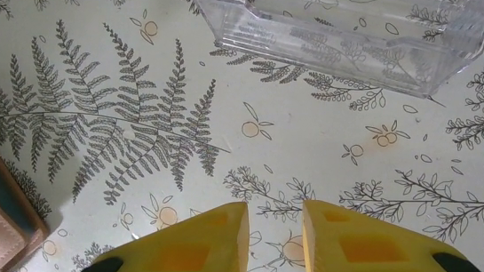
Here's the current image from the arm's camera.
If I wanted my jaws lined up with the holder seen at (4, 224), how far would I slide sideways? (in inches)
left by 5.8in
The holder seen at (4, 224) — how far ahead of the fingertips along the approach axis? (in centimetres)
7.1cm
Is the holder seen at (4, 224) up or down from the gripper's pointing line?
down
